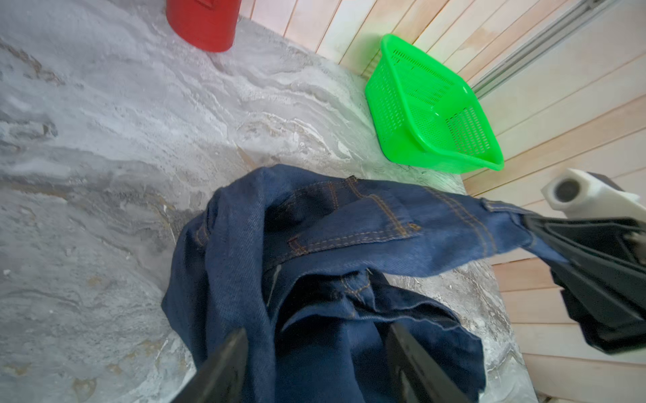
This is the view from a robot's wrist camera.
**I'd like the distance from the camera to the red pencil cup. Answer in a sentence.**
I'd say 29.9 centimetres.

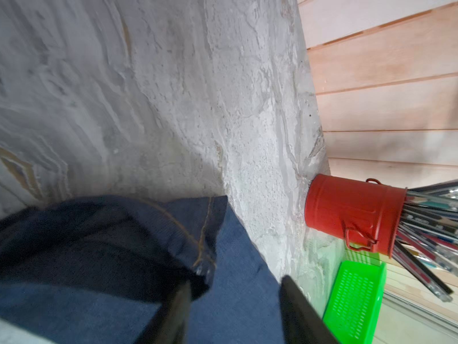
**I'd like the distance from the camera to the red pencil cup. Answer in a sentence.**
I'd say 26.5 centimetres.

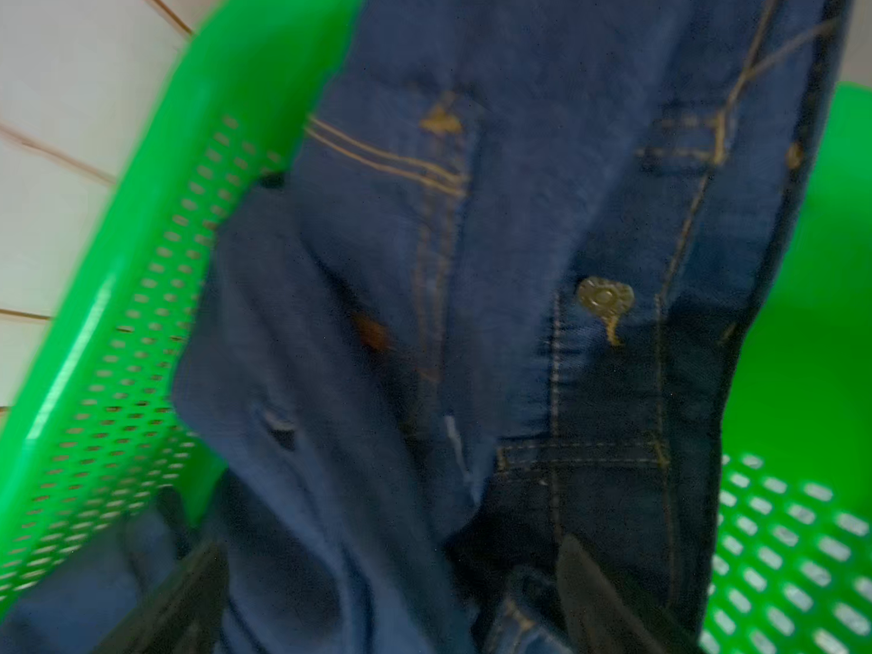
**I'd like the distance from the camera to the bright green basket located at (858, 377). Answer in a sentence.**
I'd say 10.3 centimetres.

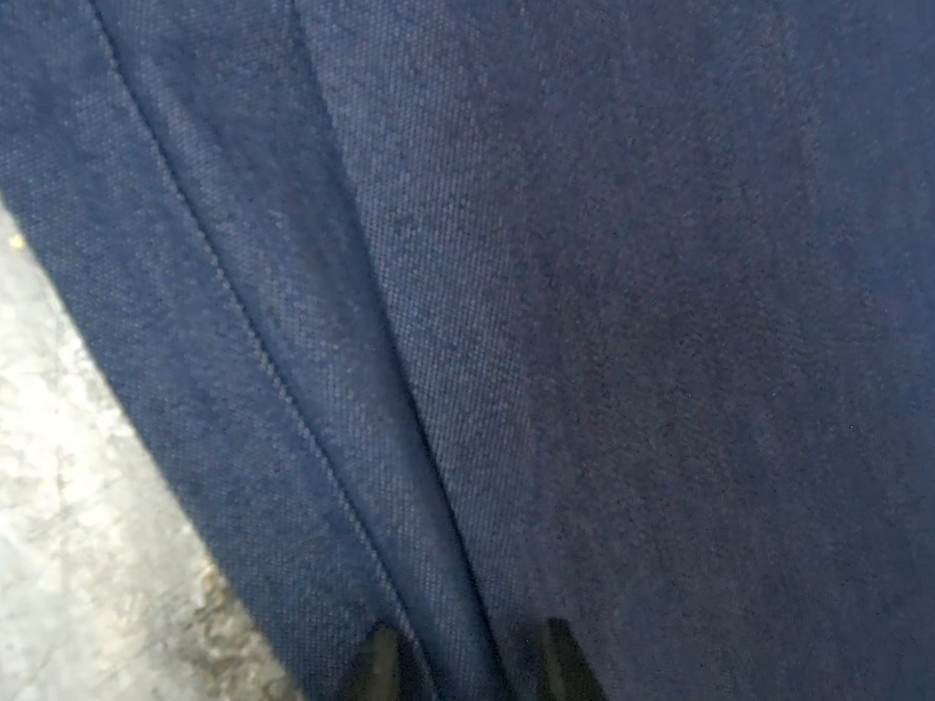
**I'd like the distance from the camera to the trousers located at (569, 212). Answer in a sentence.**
I'd say 10.3 centimetres.

